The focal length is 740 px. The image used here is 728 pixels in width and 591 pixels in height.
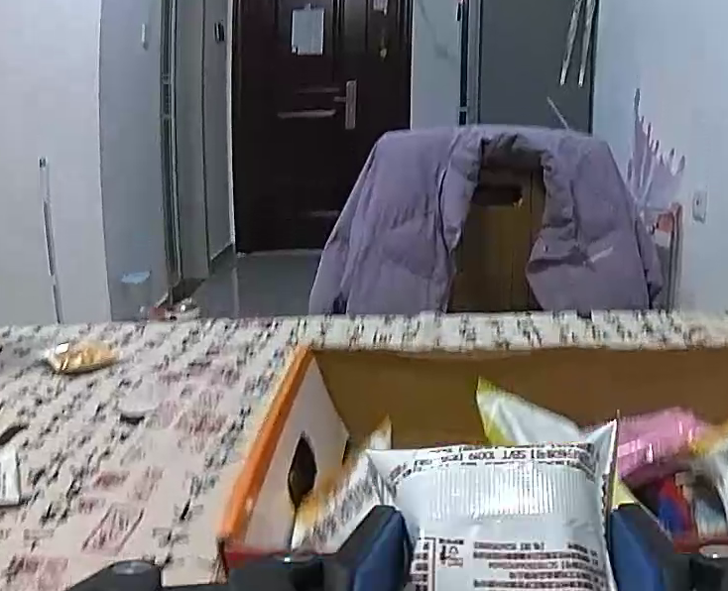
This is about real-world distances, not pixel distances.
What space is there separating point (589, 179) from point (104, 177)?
2.060 m

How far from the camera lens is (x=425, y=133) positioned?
4.370ft

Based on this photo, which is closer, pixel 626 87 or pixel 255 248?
pixel 626 87

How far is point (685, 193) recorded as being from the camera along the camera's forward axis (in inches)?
79.80

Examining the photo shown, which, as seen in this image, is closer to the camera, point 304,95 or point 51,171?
point 51,171

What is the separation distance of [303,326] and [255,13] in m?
4.332

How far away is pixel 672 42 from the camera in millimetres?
2087

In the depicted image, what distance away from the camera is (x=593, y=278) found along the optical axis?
4.128 ft

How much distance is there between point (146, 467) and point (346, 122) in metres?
4.473

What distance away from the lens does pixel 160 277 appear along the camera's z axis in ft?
11.437

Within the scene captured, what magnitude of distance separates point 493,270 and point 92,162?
1934 millimetres

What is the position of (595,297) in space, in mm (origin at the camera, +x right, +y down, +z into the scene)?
(404, 2, 1259)

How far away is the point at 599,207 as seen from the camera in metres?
1.276

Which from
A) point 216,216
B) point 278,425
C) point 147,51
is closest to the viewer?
point 278,425

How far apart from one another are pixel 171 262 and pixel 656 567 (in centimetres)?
372.8

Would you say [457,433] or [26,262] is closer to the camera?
[457,433]

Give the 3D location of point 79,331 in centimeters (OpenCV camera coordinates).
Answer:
(-31.3, 3.5, 77.1)

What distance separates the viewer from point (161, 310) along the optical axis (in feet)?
10.468

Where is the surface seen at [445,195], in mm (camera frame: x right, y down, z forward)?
(140, -174, 1284)

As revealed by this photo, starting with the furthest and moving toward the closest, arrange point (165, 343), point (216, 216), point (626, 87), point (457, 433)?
point (216, 216), point (626, 87), point (165, 343), point (457, 433)

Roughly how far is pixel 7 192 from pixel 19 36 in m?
0.607

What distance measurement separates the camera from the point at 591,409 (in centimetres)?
46.2

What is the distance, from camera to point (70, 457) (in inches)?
18.68
